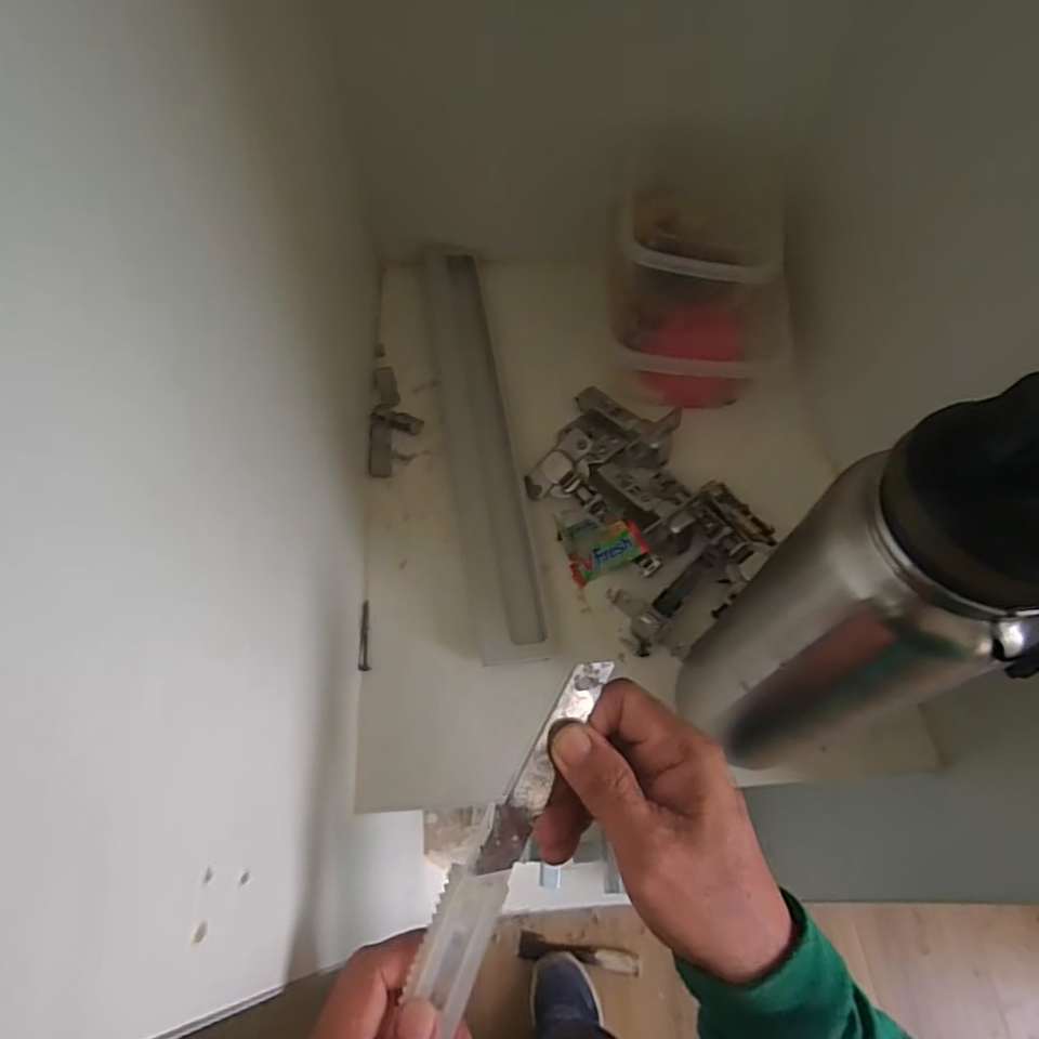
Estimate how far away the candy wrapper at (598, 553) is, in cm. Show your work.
Edges: (569, 567), (640, 534)
Physical size ≈ 5.5 cm
Size in the image = √((640 − 569)² + (567 − 534)²) = 78 px
Focal length ≈ 650 px
Distance = focal length × physical size ÷ size in the image = 650 × 5.5 ÷ 78 = 45.8 cm
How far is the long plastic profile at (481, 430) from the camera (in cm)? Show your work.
Edges: (438, 245), (518, 663)
Physical size ≈ 33.2 cm
Size in the image = √((518 − 438)² + (663 − 245)²) = 426 px
Distance = focal length × physical size ÷ size in the image = 650 × 33.2 ÷ 426 = 50.7 cm
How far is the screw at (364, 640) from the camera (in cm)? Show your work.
Edges: (364, 600), (364, 672)
Physical size ≈ 4.8 cm
Size in the image = 672 − 600 = 72 px
Distance = focal length × physical size ÷ size in the image = 650 × 4.8 ÷ 72 = 43.3 cm
